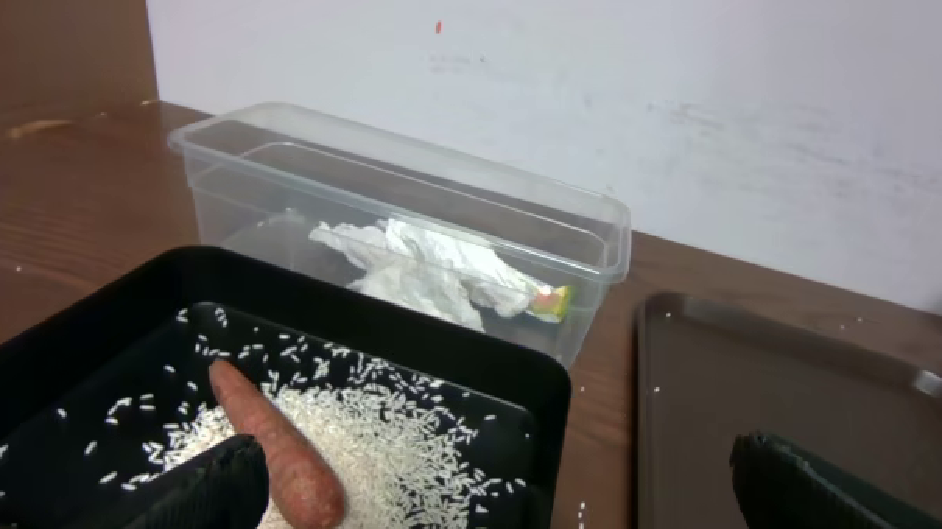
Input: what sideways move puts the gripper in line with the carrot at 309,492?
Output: left: 3.2 inches
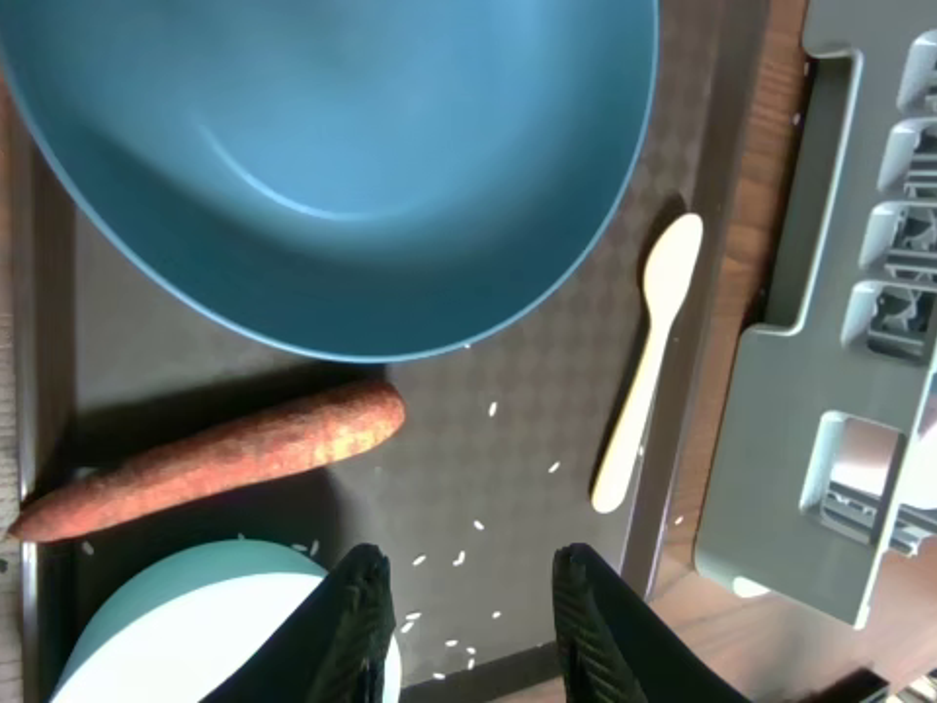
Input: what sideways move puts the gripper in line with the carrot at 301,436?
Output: left: 2.2 inches
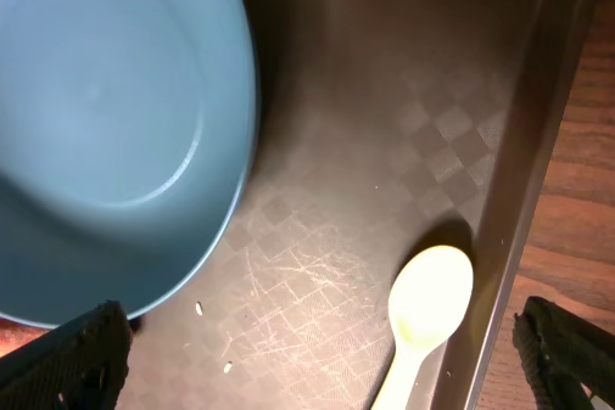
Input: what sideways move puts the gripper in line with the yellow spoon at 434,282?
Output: right: 2.0 inches
